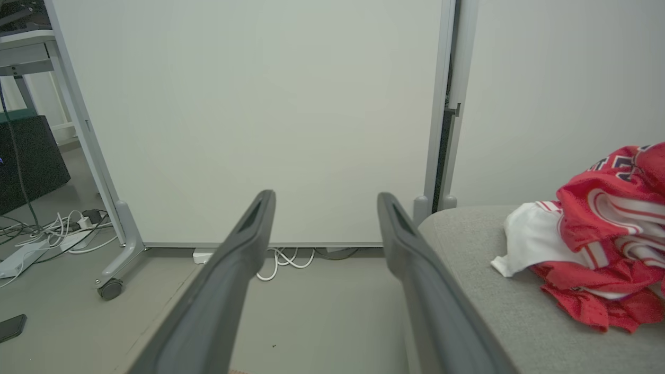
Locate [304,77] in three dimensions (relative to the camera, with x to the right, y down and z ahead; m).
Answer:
(-0.070, -0.275, 0.648)

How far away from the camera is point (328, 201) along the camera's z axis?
31.14 inches

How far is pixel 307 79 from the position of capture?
64.9 centimetres

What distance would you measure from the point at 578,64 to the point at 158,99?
106.5 cm

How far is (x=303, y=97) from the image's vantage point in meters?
0.667

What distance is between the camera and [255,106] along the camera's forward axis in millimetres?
683

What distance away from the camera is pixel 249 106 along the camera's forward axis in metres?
0.684

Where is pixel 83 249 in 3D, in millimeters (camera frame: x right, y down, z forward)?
(-1004, 254, 994)

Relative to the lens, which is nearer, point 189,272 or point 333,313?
point 333,313

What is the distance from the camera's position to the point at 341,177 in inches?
29.76

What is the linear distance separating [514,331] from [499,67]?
600 millimetres

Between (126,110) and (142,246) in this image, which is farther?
(142,246)

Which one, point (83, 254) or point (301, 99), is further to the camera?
point (83, 254)

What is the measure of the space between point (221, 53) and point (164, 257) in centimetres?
75.0

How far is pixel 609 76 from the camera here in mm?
598

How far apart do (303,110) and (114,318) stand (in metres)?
0.783

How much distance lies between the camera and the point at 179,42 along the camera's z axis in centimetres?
62.6

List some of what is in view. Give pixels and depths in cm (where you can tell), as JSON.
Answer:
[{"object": "seat", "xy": [484, 310]}, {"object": "clothing", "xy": [601, 234], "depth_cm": 22.1}]
